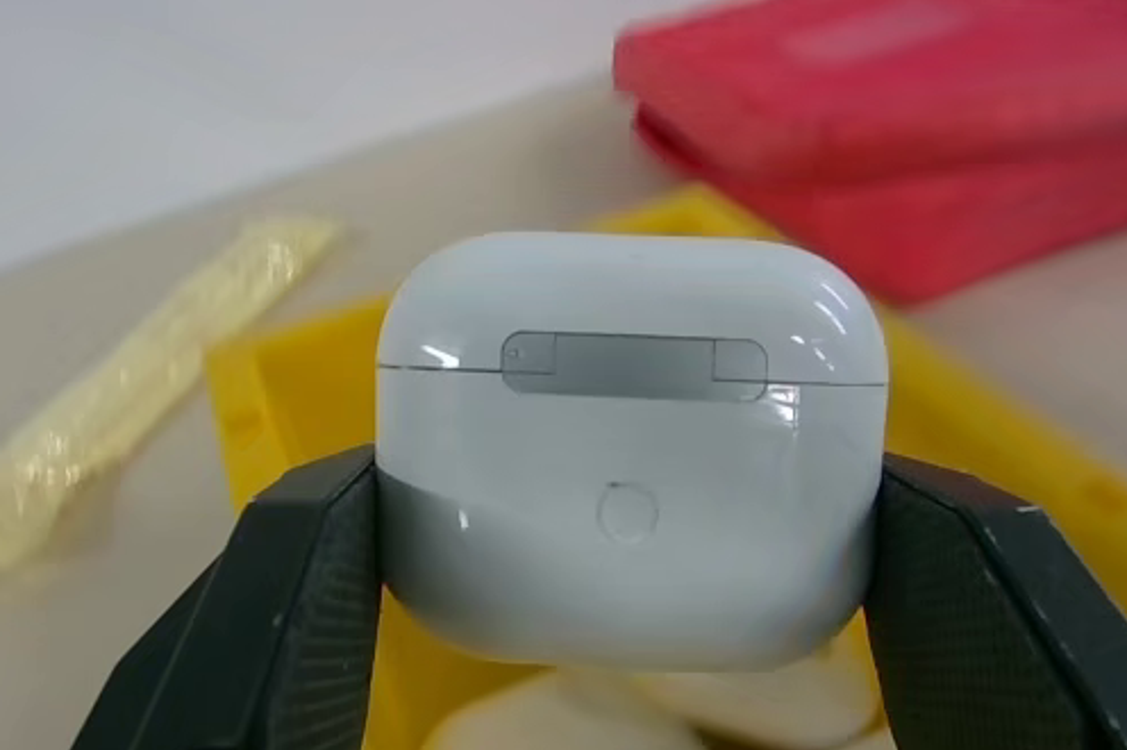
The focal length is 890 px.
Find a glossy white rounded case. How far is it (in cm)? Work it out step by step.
Pixel: (630, 451)
Edge pixels: (375, 441), (881, 463)
Size in pixels = √((881 - 375)² + (463 - 441)²) = 506 px
Actual size ≈ 5.1 cm
Distance = focal length · actual size / size in pixels = 890 · 5.1 / 506 = 9.0 cm
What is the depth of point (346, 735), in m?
0.08
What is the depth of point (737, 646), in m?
0.09
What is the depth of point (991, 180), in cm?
28.1
